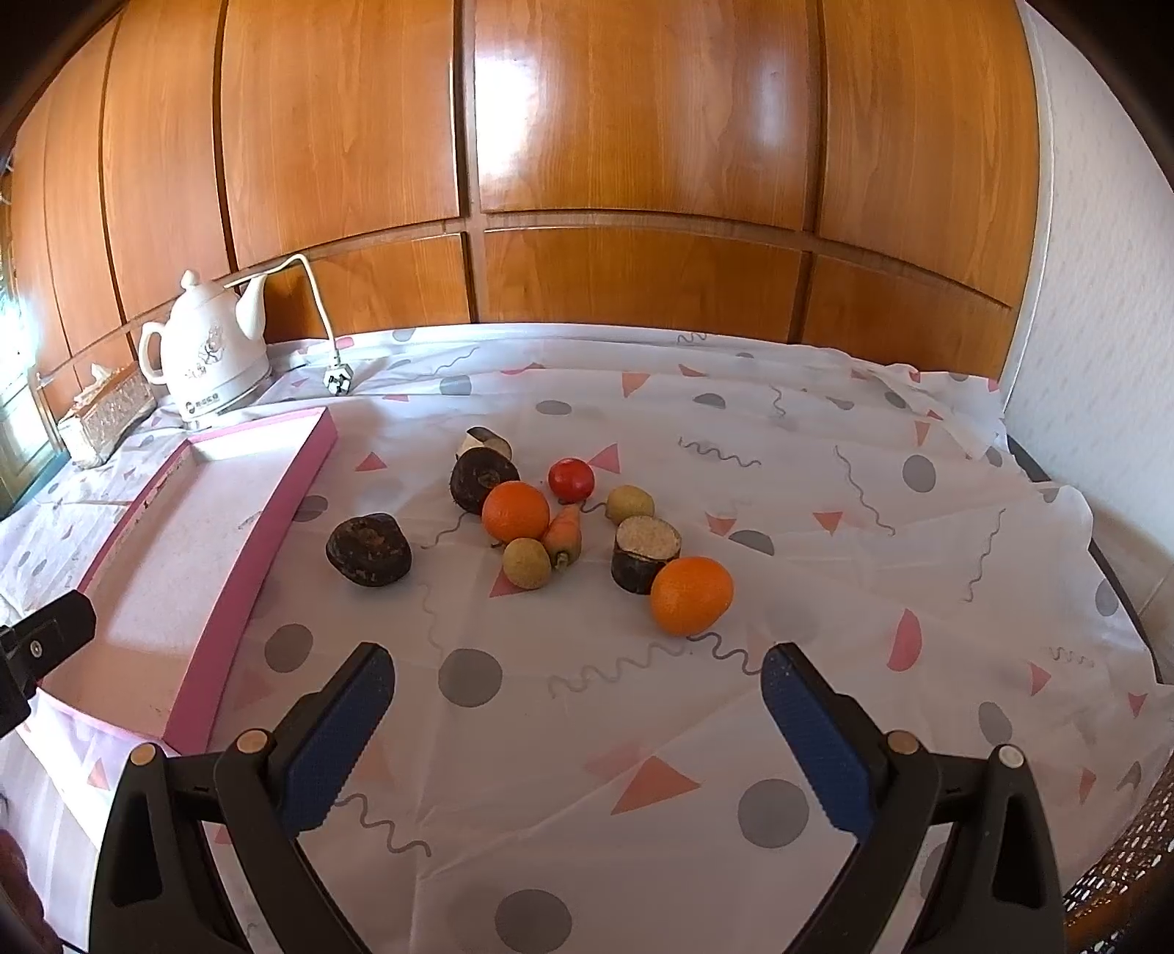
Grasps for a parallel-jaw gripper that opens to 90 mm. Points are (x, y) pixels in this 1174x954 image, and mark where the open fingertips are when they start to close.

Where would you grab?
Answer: [[320, 583], [424, 537]]

